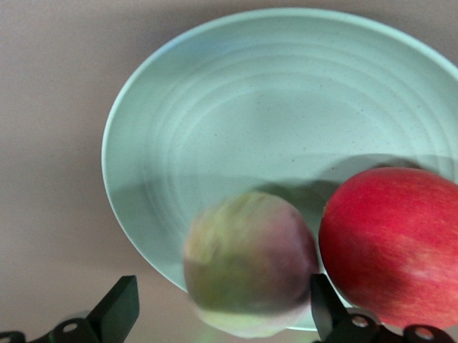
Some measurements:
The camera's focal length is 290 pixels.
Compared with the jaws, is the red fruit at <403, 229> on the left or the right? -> right
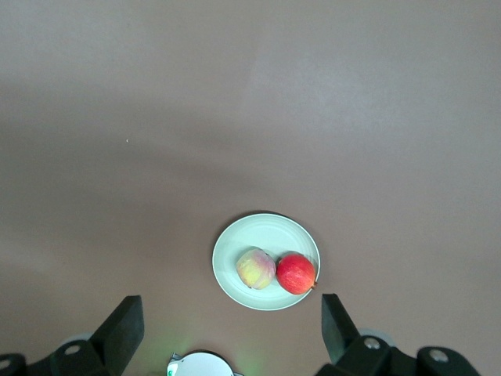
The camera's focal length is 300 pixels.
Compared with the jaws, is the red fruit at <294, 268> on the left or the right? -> right
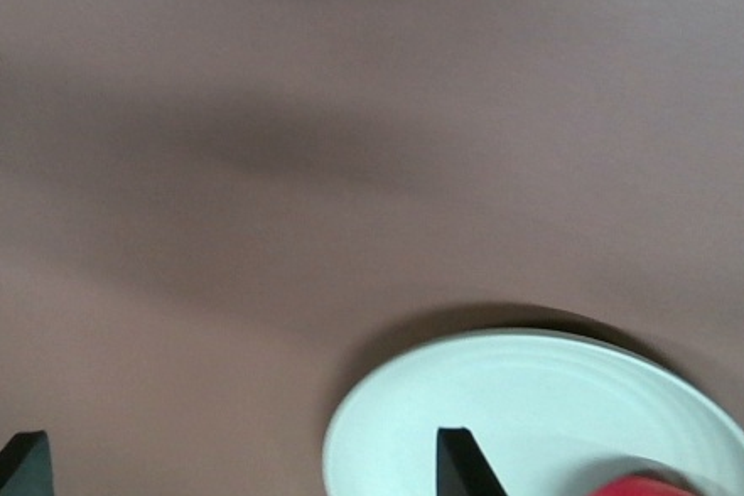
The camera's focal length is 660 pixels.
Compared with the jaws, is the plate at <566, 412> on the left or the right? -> right
